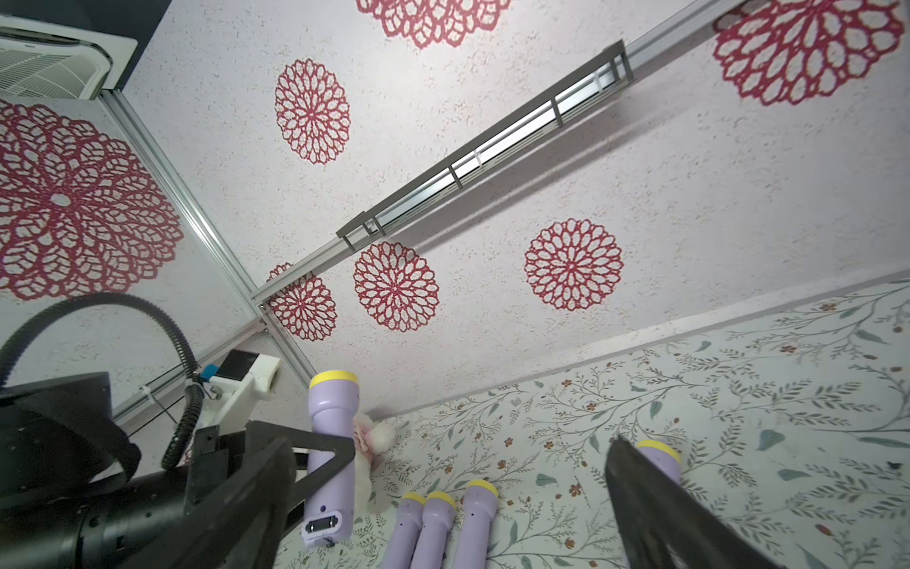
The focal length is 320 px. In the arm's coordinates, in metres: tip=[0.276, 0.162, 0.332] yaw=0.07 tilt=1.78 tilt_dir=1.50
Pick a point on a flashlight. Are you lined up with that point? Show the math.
Flashlight: at (332, 490)
Spot straight below the gripper: below the image
Gap right in the image ~ -0.137 m
Gap up in the image ~ 0.113 m
Image right, in the arm's axes = (cos(yaw), sin(yaw)) = (cos(0.07), sin(0.07)) = (0.998, 0.070)
Image up, in the arm's axes = (-sin(yaw), cos(yaw)) = (-0.070, 0.998)
Move = gap right * image right + gap up * image up = -0.137 * (0.998, 0.070) + 0.113 * (-0.070, 0.998) = (-0.145, 0.103) m
Goal = tip + move = (0.276, 0.162) + (-0.145, 0.103) = (0.131, 0.265) m
Distance to move = sqrt((-0.145)**2 + 0.103**2) = 0.178 m
Lined up (within 0.02 m)? 0.178 >= 0.02, so no
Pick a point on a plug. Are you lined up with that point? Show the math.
Plug: at (323, 524)
Spot straight below the gripper: below the image
Gap right in the image ~ -0.144 m
Gap up in the image ~ 0.096 m
Image right, in the arm's axes = (cos(yaw), sin(yaw)) = (cos(0.07), sin(0.07)) = (0.998, 0.070)
Image up, in the arm's axes = (-sin(yaw), cos(yaw)) = (-0.070, 0.998)
Move = gap right * image right + gap up * image up = -0.144 * (0.998, 0.070) + 0.096 * (-0.070, 0.998) = (-0.150, 0.086) m
Goal = tip + move = (0.276, 0.162) + (-0.150, 0.086) = (0.126, 0.248) m
Distance to move = sqrt((-0.150)**2 + 0.086**2) = 0.173 m
Lined up (within 0.02 m)? 0.173 >= 0.02, so no
